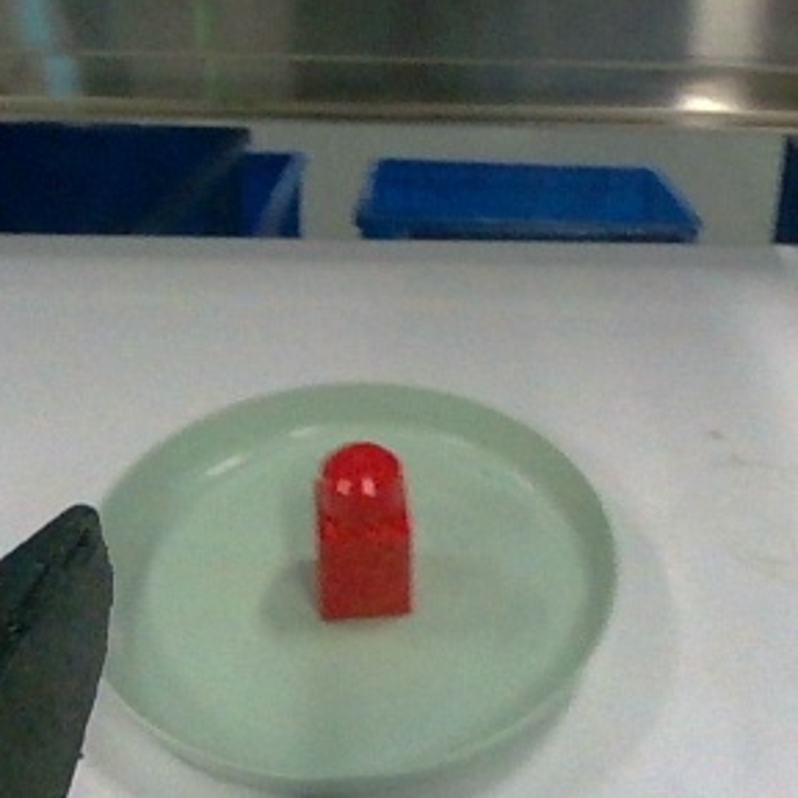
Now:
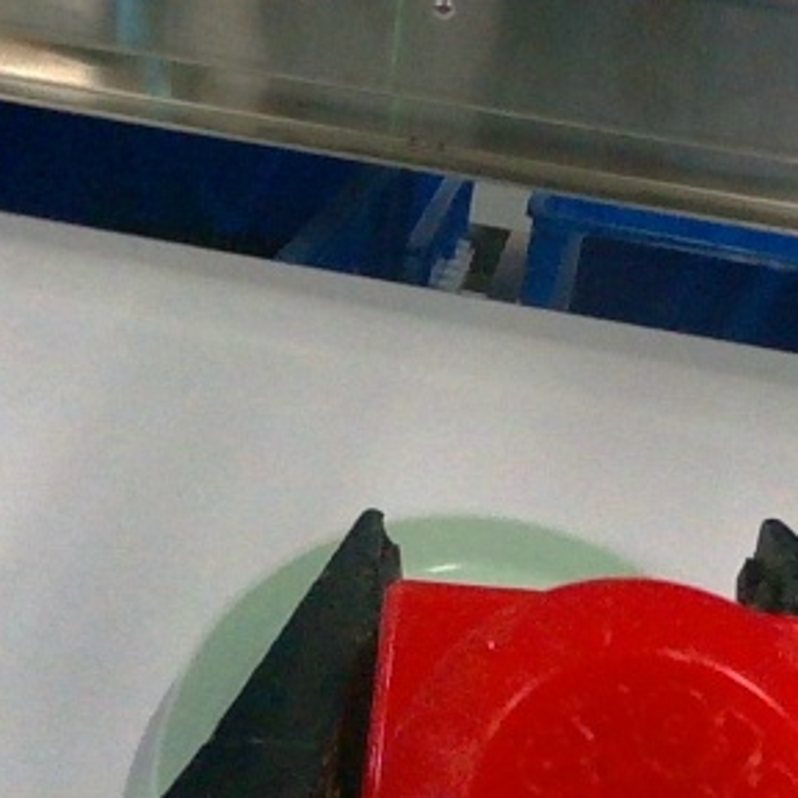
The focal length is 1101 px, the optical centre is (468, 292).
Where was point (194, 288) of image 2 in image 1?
[46, 267]
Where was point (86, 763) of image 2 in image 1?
hidden
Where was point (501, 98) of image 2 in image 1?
[296, 45]
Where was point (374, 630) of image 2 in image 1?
on the gripper
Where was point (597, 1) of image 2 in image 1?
out of view
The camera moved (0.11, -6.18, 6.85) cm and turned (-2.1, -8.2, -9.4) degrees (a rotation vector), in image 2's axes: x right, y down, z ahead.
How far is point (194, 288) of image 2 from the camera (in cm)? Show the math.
In image 1: (46, 267)
Lens distortion: small
Corrected for the turn = (46, 267) rotated by (2.1, 8.2, 9.4) degrees = (229, 175)
Parallax in y = 175 − 288 = -113 px
Pixels from centre = 175 − 292 = -117 px
Depth = (focal length × move down − pixels from centre × move ahead) / parallax = (1101 × (-6.18) − (-117) × 6.85) / (-113) = (-6804.18 − (-801.45)) / (-113) = -6002.73 / (-113) = 53.1 cm
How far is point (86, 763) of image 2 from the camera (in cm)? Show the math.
In image 1: hidden, so can't triangulate
Depth by eye ≈ 32.2 cm
